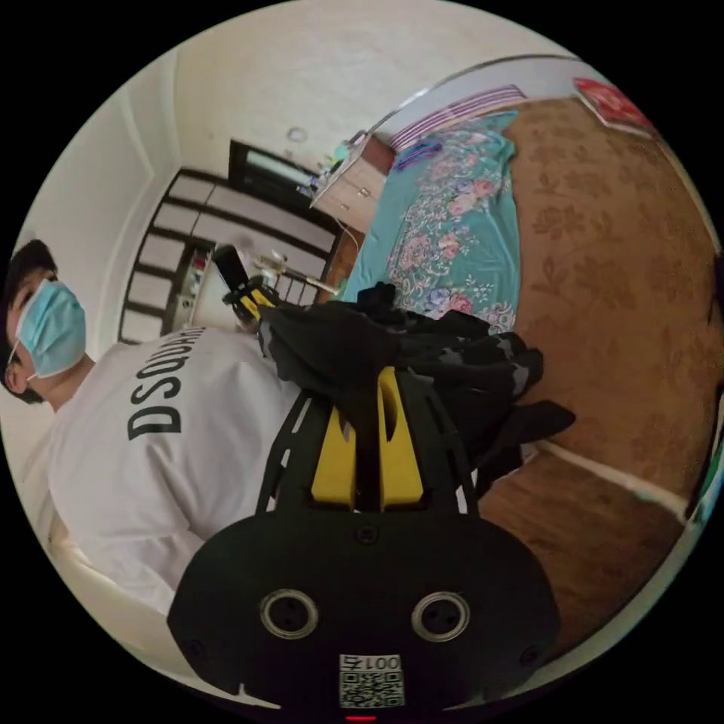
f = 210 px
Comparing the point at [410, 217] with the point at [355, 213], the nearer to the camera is the point at [410, 217].
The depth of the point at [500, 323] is 0.55 meters.
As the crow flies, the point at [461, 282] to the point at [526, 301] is 0.26 meters.
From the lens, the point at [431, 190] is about 0.91 meters away.
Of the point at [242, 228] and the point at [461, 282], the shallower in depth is the point at [461, 282].
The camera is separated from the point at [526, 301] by 0.49 meters.
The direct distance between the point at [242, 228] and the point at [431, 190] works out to 2.81 meters.
